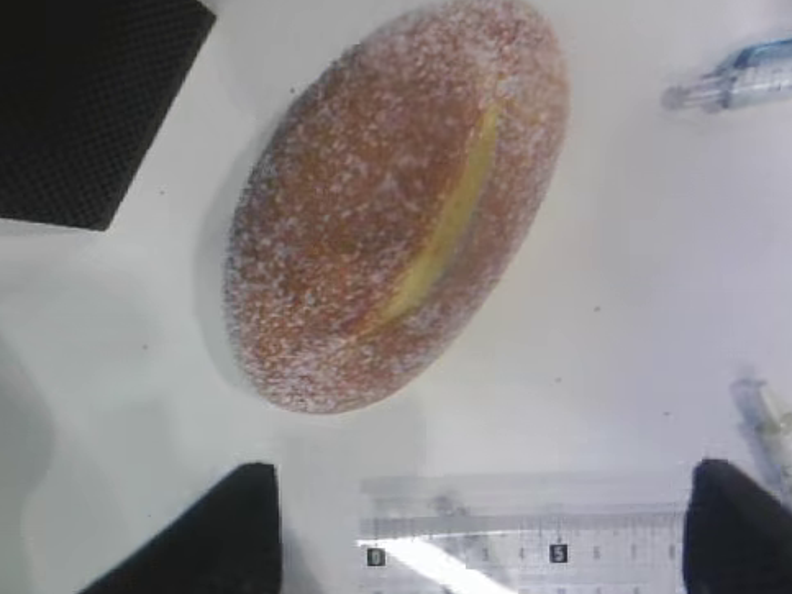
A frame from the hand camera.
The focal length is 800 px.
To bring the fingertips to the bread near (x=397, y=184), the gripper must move two centimetres to the left, four centimetres up and six centimetres forward.
